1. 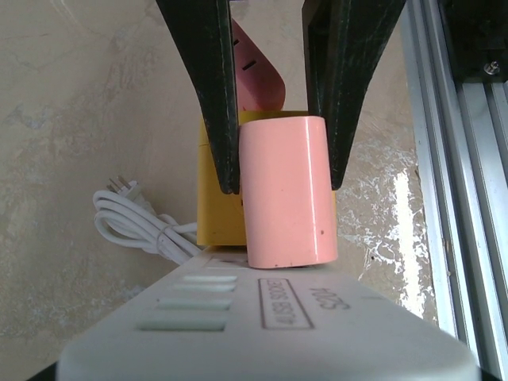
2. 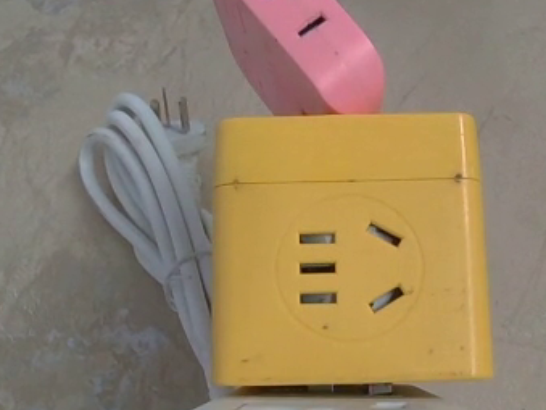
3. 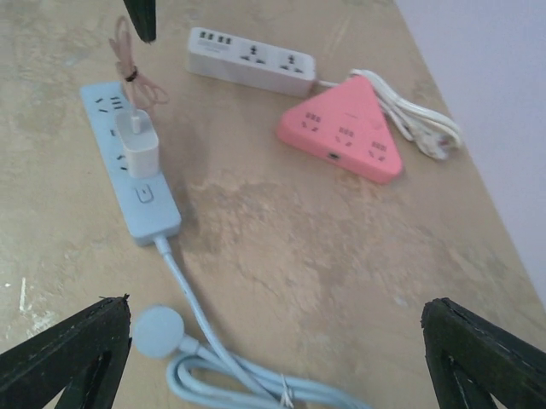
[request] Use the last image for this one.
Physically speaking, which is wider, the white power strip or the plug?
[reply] white power strip
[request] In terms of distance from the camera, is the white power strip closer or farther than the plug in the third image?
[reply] farther
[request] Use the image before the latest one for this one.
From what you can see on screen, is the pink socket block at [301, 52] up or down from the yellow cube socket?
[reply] up
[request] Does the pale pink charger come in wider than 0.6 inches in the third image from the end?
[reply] yes
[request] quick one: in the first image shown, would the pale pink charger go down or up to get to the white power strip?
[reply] down
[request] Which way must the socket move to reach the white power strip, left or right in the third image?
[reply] left
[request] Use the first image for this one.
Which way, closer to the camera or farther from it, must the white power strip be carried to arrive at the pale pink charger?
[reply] farther
